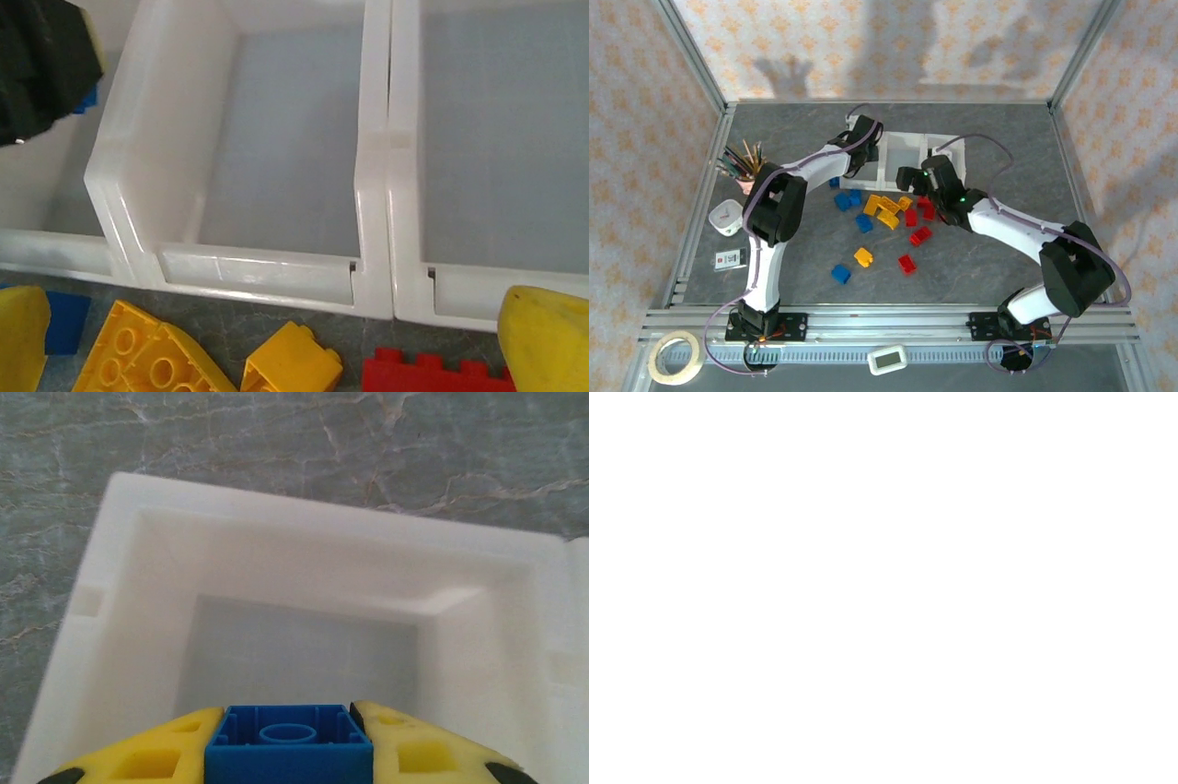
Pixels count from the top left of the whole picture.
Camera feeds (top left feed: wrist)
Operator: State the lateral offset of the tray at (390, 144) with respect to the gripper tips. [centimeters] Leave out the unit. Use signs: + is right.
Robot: +4.0
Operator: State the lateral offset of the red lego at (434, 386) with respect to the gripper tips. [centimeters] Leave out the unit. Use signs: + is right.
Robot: +5.9
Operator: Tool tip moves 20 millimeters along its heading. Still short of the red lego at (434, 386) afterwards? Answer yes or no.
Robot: Yes
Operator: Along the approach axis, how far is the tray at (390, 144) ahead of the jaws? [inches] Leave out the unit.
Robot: 2.8
